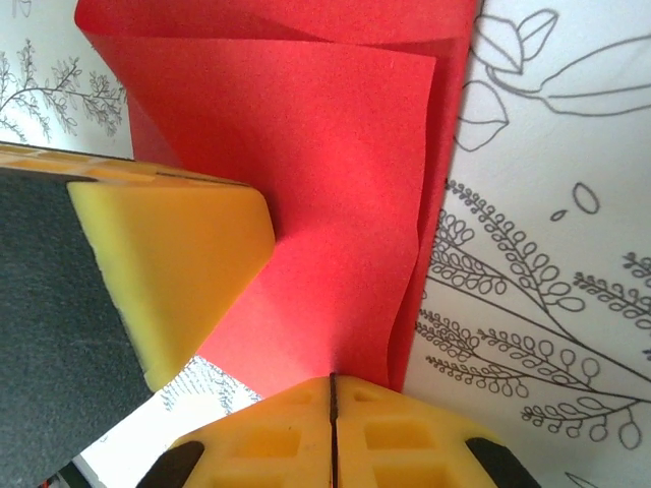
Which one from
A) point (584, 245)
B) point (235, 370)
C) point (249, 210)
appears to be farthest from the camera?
point (235, 370)

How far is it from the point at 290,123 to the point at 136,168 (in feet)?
0.111

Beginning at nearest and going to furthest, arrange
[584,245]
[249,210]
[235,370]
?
[584,245], [249,210], [235,370]

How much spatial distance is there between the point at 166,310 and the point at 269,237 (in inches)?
1.17

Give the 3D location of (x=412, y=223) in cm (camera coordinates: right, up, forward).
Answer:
(1.5, 0.4, 6.9)

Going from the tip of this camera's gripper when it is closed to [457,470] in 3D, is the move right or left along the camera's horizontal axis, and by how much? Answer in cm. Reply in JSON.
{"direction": "right", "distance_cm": 1.7}

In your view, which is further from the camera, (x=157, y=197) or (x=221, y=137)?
(x=221, y=137)

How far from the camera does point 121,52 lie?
9.3 cm

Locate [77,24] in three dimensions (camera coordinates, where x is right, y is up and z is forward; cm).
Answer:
(-6.4, 5.5, 9.9)

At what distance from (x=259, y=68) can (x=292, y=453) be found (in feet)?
0.231

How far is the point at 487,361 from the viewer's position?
70 mm

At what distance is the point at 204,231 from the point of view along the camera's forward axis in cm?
7.1

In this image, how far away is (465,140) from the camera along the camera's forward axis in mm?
61

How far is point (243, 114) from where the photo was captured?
0.082m

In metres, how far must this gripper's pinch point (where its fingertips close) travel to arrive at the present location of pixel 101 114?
0.108

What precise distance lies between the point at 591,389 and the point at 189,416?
0.451 feet

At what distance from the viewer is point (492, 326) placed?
0.221 ft

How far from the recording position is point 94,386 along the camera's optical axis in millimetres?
61

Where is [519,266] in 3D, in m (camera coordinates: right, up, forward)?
(0.030, -0.004, 0.062)

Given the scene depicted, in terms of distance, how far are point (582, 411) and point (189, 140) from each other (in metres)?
0.096

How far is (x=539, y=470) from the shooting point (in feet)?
0.231

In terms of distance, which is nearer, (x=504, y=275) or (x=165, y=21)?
(x=504, y=275)

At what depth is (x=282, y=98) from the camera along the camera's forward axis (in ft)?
0.248

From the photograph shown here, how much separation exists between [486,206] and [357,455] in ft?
0.140

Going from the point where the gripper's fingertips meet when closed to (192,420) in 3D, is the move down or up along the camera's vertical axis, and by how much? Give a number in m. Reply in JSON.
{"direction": "down", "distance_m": 0.032}

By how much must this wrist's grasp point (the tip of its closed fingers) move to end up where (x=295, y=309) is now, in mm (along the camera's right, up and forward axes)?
(-9, 20, 1)

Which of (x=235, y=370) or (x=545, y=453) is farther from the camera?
(x=235, y=370)
